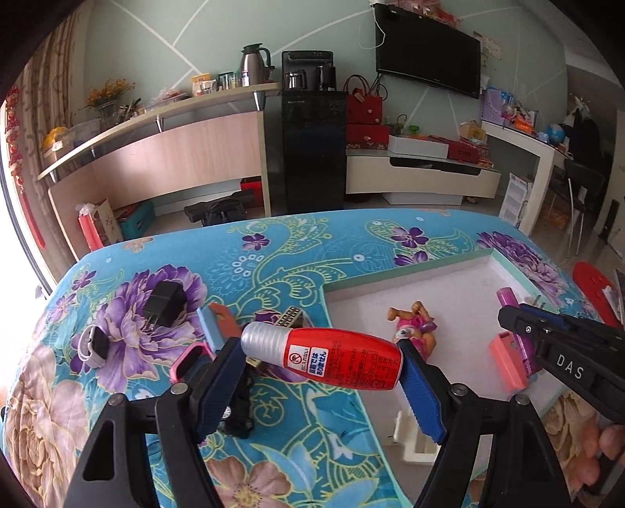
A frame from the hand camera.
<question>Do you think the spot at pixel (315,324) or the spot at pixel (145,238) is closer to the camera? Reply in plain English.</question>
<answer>Comparing the spot at pixel (315,324) with the spot at pixel (145,238), the nearer to the camera is the spot at pixel (315,324).</answer>
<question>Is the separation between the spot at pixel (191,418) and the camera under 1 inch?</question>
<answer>No</answer>
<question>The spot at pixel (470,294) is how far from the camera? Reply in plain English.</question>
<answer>From the lens, the spot at pixel (470,294) is about 10.6 inches away.</answer>
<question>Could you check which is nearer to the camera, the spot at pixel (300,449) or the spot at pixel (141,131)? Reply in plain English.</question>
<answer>Of the spot at pixel (300,449) and the spot at pixel (141,131), the camera is closer to the spot at pixel (300,449).</answer>
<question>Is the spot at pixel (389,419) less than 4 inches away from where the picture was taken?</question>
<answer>No</answer>
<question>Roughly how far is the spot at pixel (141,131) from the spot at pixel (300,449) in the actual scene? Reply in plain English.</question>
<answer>A straight line from the spot at pixel (141,131) to the spot at pixel (300,449) would be 71.5 inches long.</answer>
